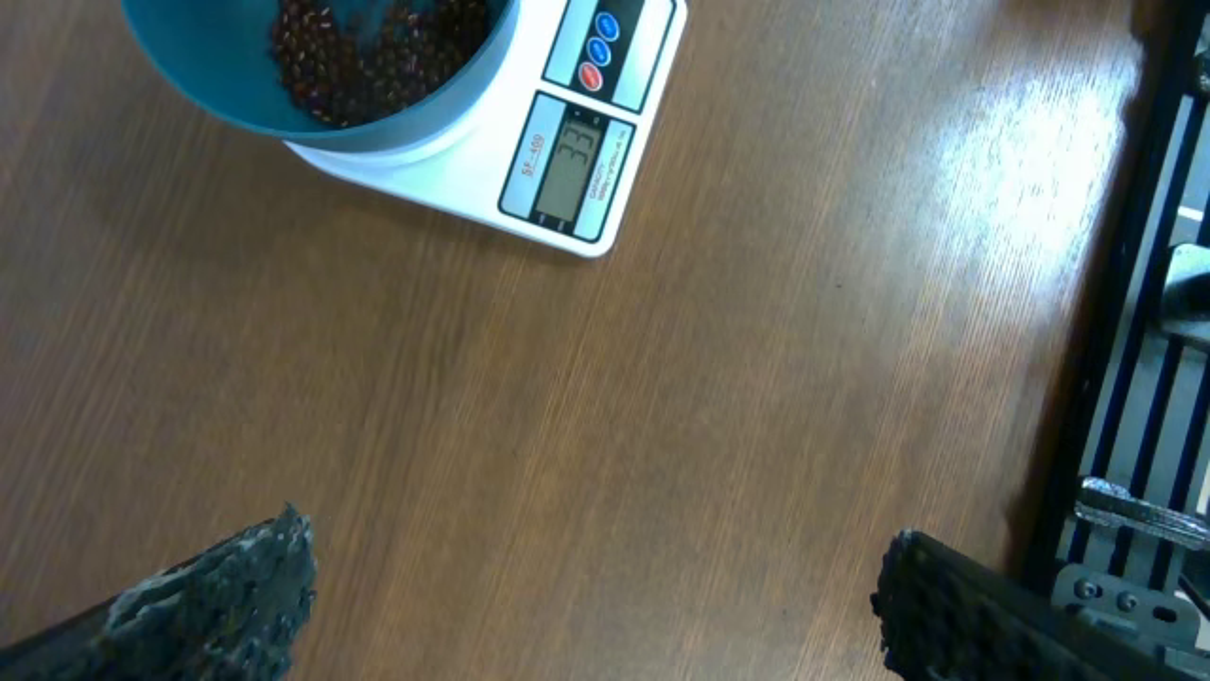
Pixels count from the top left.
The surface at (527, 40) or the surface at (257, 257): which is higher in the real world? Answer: the surface at (527, 40)
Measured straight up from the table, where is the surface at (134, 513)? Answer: 0 mm
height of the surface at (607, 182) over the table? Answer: 16 mm
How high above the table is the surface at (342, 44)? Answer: 42 mm
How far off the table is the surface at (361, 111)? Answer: 43 mm
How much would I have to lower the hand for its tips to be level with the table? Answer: 235 mm
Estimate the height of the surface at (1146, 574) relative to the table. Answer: 16 mm
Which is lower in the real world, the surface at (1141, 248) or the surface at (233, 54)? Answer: the surface at (1141, 248)
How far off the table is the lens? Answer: 332 mm
